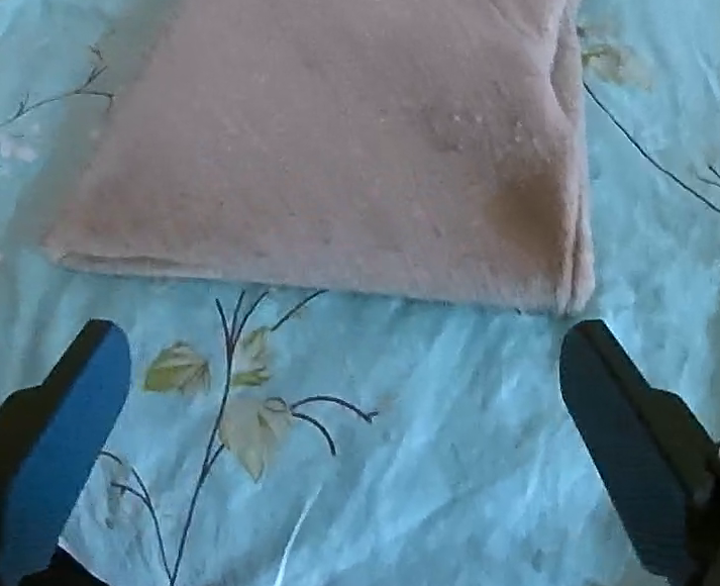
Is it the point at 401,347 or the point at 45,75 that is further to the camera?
the point at 45,75

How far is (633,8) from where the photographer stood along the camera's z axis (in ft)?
0.968

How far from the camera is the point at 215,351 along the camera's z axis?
23.4cm

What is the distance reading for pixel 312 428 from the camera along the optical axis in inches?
8.28

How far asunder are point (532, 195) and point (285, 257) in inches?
3.36

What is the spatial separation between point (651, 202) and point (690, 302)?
0.048 metres

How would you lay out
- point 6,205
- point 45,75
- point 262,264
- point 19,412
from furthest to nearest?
1. point 45,75
2. point 6,205
3. point 262,264
4. point 19,412

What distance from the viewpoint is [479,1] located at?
0.238 meters

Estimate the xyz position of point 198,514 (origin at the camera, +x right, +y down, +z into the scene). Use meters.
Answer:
(-0.055, 0.080, 0.207)

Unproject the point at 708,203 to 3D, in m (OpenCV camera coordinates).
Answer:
(0.139, -0.030, 0.221)

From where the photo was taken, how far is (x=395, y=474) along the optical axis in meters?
0.197

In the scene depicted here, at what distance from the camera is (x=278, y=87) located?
0.238 metres

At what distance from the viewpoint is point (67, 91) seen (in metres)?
0.353

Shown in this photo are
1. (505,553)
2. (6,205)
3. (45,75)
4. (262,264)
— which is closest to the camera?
(505,553)

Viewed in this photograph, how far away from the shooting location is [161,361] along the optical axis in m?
0.237

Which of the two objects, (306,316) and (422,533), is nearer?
(422,533)

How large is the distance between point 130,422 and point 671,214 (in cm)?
22.3

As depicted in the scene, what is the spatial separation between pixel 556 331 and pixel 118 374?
150 mm

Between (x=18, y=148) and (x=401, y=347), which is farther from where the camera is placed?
(x=18, y=148)

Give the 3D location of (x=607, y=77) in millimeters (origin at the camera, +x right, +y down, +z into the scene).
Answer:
(121, -100, 273)

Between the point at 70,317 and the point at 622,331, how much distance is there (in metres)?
0.226

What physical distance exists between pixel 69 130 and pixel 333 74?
0.187m

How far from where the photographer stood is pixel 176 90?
0.248 m
